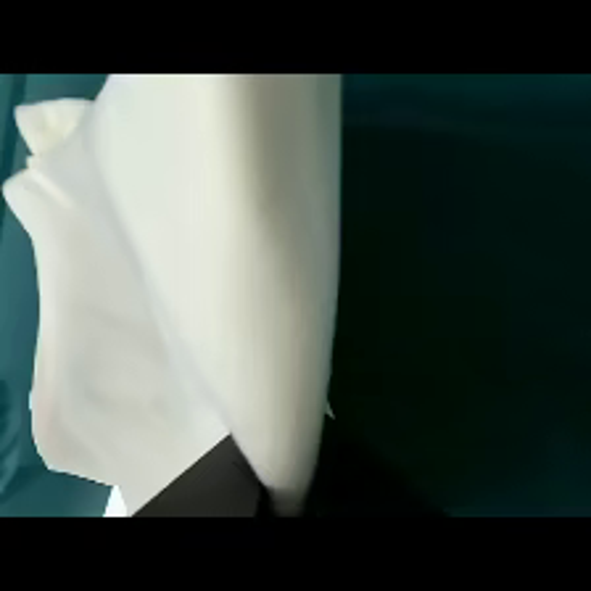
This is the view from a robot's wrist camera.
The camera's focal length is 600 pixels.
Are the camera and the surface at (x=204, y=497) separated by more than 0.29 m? Nope
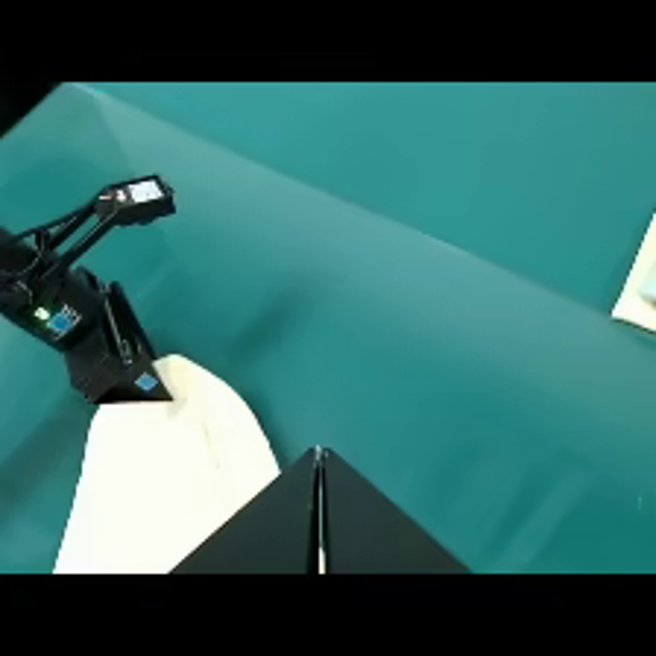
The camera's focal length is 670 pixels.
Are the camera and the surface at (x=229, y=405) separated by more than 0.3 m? Yep
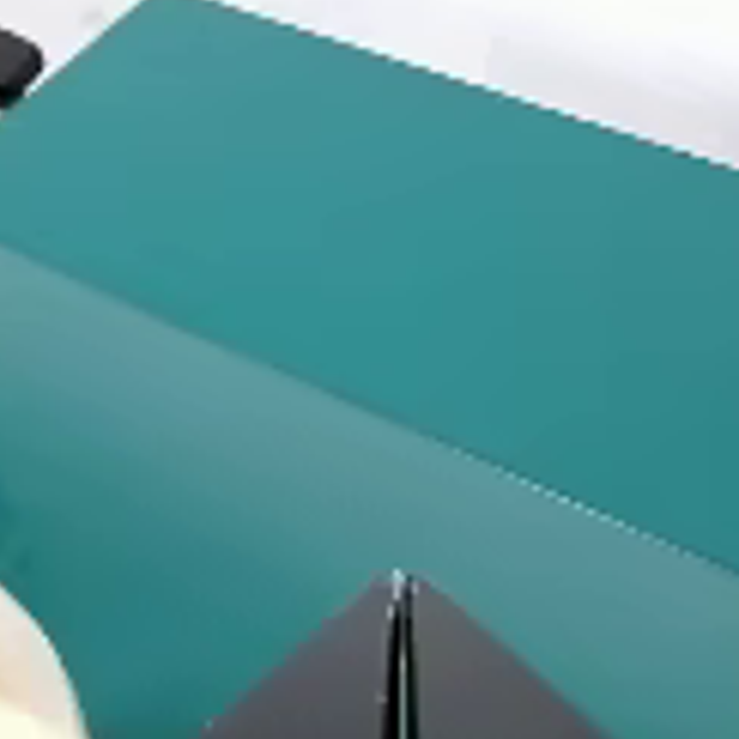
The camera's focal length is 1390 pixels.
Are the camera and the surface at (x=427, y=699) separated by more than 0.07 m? Yep
